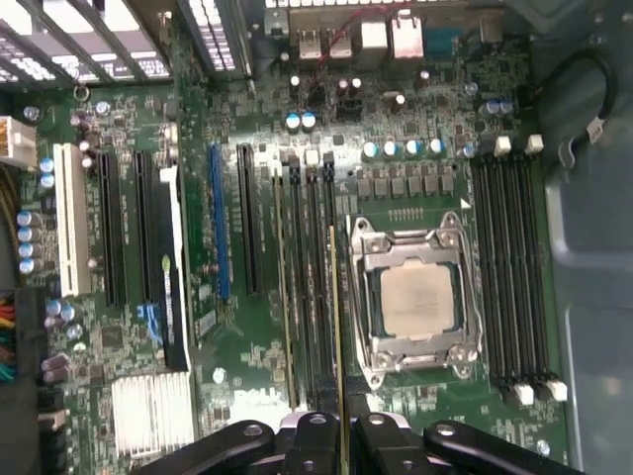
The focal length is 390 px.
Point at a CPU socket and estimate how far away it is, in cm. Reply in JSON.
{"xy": [416, 317], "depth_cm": 23.5}
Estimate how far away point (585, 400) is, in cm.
23.1
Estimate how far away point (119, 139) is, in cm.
23.6
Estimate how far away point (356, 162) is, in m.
0.24
